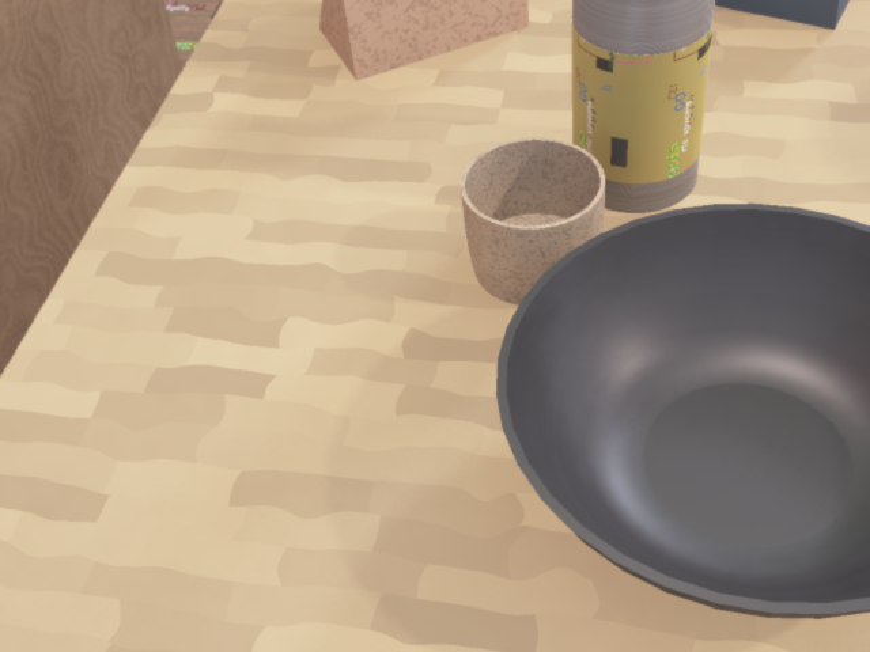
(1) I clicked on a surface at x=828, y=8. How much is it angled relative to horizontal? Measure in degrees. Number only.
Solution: 81
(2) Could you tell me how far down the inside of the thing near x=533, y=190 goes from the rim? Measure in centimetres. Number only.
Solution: 3.4
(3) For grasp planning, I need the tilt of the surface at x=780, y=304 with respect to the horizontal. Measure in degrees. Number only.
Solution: 45
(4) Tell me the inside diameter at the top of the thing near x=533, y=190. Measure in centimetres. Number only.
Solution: 4.8
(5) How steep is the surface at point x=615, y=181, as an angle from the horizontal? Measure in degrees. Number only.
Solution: 89
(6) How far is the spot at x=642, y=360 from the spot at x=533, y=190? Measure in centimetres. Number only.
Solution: 9.0
